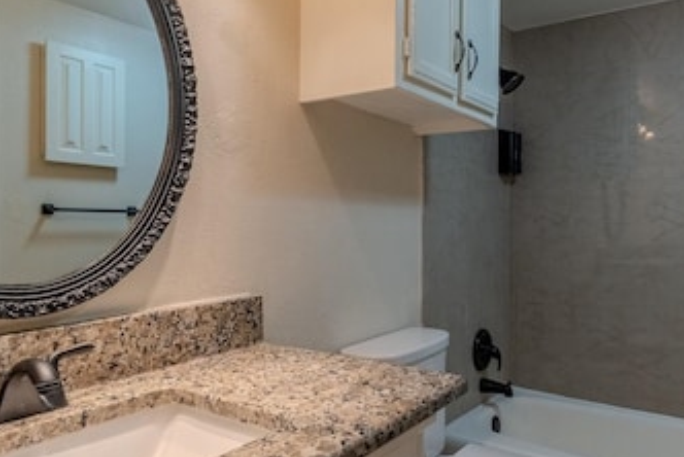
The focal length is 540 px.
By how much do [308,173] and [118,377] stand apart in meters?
0.72

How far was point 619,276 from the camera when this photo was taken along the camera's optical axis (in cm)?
234

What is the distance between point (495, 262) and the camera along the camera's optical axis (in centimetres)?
251

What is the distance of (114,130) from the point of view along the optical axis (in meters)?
1.09

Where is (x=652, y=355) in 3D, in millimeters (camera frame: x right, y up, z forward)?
(1371, -560, 2242)

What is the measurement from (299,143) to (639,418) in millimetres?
1886

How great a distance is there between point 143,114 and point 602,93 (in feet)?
6.81

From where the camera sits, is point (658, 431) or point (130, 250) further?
point (658, 431)

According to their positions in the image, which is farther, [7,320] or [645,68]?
[645,68]

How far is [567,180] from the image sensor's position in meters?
2.49

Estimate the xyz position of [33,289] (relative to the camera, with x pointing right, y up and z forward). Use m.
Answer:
(-0.52, -0.11, 0.96)

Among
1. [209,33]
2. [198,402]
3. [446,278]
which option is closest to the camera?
[198,402]

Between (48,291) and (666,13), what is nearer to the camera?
(48,291)

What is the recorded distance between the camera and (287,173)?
57.1 inches

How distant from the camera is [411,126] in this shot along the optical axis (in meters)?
1.88

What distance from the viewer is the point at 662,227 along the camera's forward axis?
223cm

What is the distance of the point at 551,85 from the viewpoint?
2549 mm

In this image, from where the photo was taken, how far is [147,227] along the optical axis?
112cm

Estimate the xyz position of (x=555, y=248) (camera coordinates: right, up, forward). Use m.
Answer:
(1.04, -0.10, 2.51)

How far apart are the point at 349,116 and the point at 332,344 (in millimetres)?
689

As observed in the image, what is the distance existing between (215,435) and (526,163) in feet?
7.09

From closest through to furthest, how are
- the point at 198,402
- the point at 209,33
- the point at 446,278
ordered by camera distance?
the point at 198,402 < the point at 209,33 < the point at 446,278

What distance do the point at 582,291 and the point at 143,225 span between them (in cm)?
205
